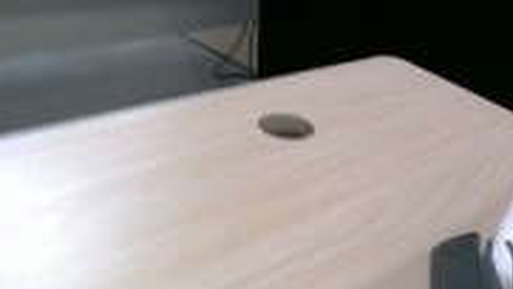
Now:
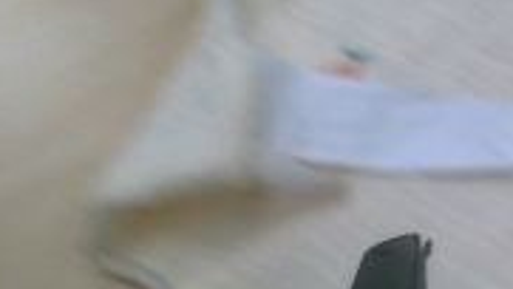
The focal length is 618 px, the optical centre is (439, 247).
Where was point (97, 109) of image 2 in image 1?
out of view
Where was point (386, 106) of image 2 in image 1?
out of view
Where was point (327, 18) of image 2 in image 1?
out of view
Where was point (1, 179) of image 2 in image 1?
out of view
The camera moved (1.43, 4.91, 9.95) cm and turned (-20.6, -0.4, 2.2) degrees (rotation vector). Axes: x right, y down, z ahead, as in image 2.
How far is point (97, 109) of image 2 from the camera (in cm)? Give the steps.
Same point in image 1: out of view, so can't triangulate
Depth ≈ 19.2 cm
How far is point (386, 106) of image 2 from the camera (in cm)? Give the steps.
Same point in image 1: out of view, so can't triangulate
Depth ≈ 21.7 cm
